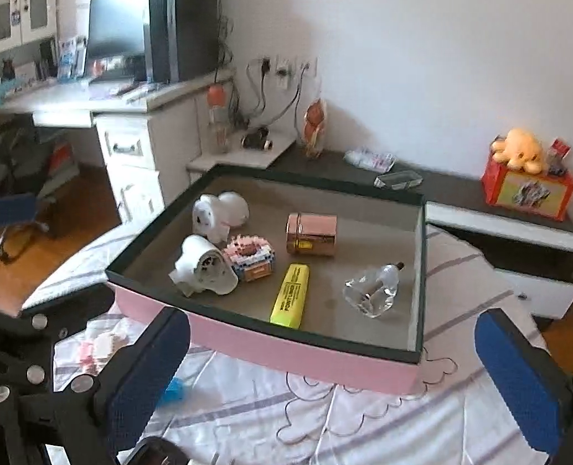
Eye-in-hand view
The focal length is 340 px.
Query: At what distance from the camera does the yellow highlighter seen at (290, 287) appear, in millimetres? Leave out the unit.
Result: 324
Query: Find the distance between the copper tin seen at (311, 234) and the camera. Answer in millimetres. Leave out the unit.
Result: 352
Query: Tell me how far into the scene the pink-sided box seen at (282, 349) sits, measured from the camera. Answer in millimetres. Leave out the unit.
Result: 248
Query: Is it the white striped sheet seen at (392, 432) or the spot at (159, 145) that's closer to the camera?
Result: white striped sheet seen at (392, 432)
Query: Estimate how far from the lens the pink block donut seen at (250, 253) is. Answer in millimetres. Leave out the unit.
Result: 353
